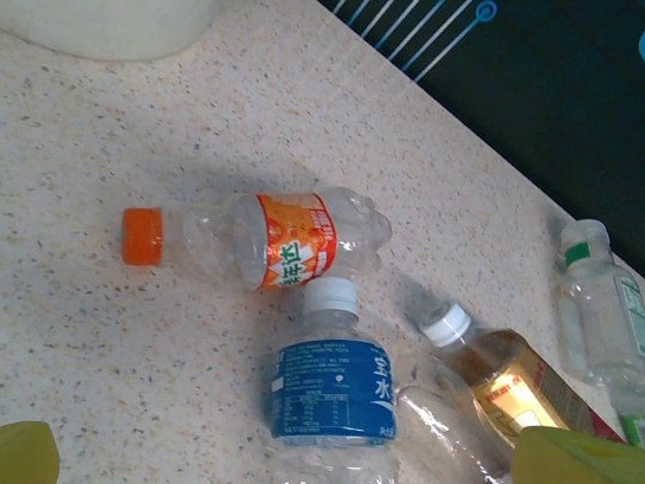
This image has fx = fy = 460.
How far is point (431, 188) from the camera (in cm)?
42.0
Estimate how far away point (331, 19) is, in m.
0.444
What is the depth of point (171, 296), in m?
0.258
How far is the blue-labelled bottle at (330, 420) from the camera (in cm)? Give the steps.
Physical size ≈ 6.0 cm
Edge pixels: (272, 420), (394, 420)
Size in the image = 394 - 272 = 122 px
Depth = focal length · physical size / size in the image = 460 · 6.0 / 122 = 22.6 cm
